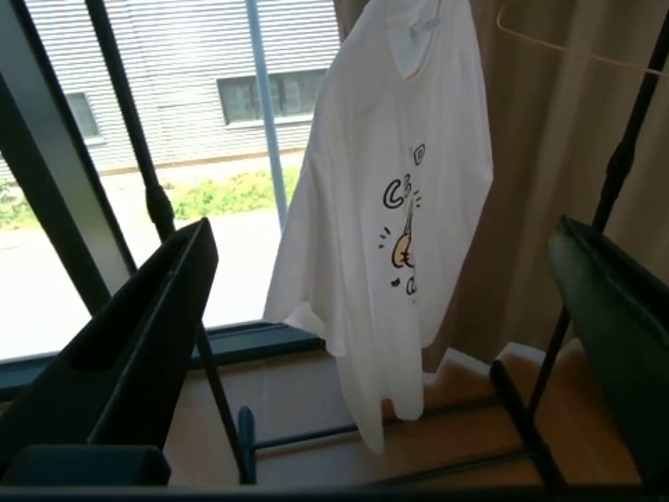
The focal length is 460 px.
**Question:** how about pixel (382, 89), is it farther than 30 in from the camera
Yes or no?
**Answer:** no

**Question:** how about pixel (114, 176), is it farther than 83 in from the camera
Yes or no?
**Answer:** no

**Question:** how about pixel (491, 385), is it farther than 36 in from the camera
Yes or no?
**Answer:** yes

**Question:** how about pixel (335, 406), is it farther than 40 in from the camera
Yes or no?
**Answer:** yes

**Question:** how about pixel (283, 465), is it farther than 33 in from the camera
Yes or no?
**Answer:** yes

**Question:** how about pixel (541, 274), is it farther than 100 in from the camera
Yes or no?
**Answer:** no

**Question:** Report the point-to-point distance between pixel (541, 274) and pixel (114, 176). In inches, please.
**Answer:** 43.6 in

